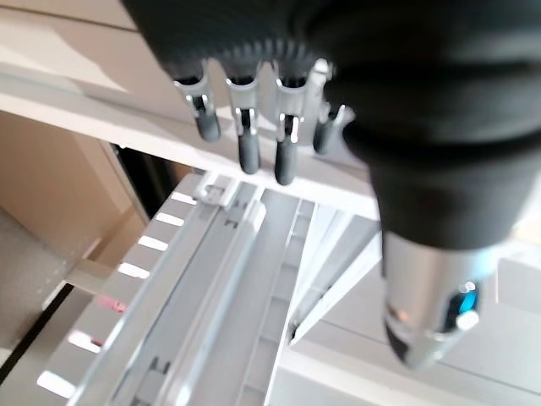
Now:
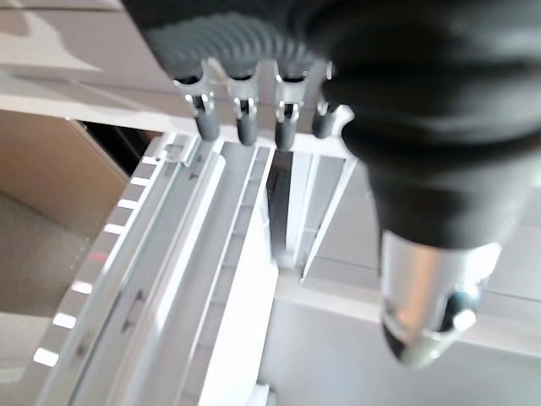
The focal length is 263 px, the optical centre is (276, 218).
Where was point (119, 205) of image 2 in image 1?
[141, 242]
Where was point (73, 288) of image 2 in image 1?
[72, 339]
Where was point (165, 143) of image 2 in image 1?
[205, 183]
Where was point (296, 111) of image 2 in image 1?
moved
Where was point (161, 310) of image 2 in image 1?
[186, 389]
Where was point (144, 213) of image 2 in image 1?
[174, 258]
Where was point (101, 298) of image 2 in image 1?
[109, 361]
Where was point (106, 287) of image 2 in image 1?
[117, 346]
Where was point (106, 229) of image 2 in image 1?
[122, 269]
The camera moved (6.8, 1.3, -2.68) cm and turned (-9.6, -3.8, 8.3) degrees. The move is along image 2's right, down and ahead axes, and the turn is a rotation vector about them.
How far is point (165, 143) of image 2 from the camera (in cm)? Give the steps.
In image 1: (205, 183)
Lens distortion: small
Without the rotation = (205, 183) rotated by (9.6, 3.8, -8.3) degrees = (214, 148)
Shift in x = 214 - 165 = 49 px
Pixels from centre = 214 - 276 = -62 px
Depth = (focal length * move right - pixels from centre * move ahead) / shift = (263 * 6.8 - (-62) * (-2.68)) / 49 = (1788.4 - 166.16) / 49 = 1622.24 / 49 = 33.1 cm
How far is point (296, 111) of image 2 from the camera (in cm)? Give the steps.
In image 1: it moved, so can't triangulate
Depth by eye ~ 14.1 cm
